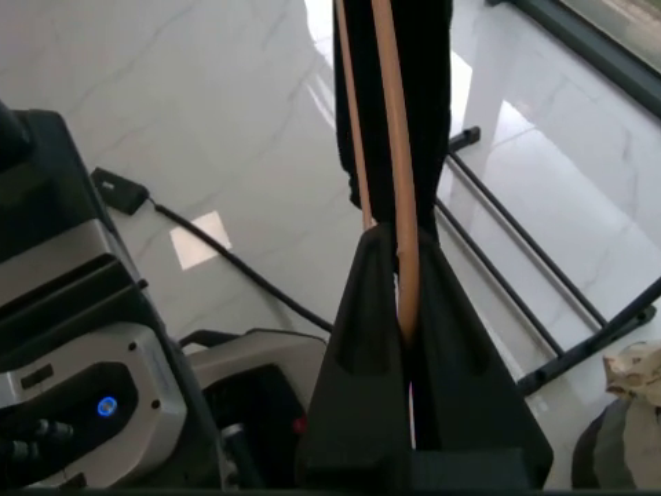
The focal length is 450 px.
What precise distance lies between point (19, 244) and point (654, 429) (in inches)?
32.82

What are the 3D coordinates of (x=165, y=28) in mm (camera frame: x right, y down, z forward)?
(-689, -927, 1897)

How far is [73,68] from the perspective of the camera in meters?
1.81

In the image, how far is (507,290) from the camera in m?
1.19

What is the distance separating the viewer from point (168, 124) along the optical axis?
1.61m

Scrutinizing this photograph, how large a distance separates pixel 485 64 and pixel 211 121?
103.7cm

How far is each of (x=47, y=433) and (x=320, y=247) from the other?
3.217 feet

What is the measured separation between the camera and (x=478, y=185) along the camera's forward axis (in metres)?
1.37

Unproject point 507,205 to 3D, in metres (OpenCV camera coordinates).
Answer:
(0.549, -0.130, 1.335)

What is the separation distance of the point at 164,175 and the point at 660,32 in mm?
1668

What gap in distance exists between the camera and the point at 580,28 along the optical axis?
1566mm

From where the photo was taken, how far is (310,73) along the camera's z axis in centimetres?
170.5

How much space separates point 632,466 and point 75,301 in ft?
2.68

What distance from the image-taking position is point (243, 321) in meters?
1.20

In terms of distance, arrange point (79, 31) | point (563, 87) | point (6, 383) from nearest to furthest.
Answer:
point (6, 383), point (563, 87), point (79, 31)

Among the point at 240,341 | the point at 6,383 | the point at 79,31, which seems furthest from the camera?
the point at 79,31

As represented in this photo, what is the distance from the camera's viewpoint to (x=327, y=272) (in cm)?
126.1

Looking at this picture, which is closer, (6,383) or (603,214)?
(6,383)

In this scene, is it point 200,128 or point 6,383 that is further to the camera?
point 200,128

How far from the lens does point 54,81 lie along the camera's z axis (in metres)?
1.78

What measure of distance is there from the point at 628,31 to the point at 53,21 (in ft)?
7.59

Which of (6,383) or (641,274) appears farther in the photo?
(641,274)

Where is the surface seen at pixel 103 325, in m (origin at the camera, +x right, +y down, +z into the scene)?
(-0.210, 0.073, 0.425)
